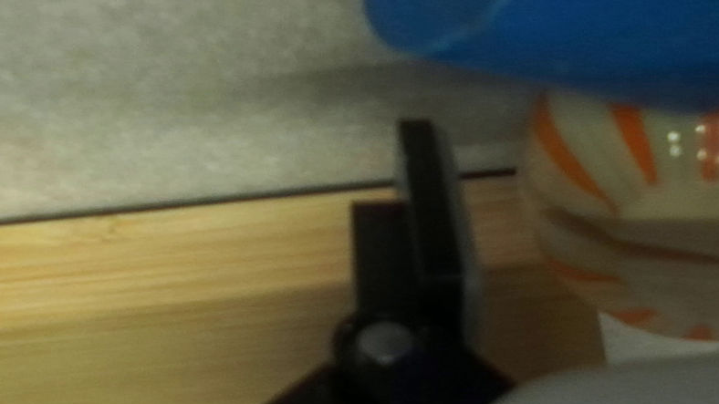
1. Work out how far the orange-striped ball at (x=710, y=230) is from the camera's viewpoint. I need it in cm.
Maybe 13 cm.
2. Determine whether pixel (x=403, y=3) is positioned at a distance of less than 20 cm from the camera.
yes
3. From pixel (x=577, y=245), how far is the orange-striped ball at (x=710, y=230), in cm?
I'd say 2 cm.
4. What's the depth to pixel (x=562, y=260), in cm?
It's 15 cm away.
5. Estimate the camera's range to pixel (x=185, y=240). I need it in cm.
That's 20 cm.
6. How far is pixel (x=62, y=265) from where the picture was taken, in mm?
It's about 196 mm away.
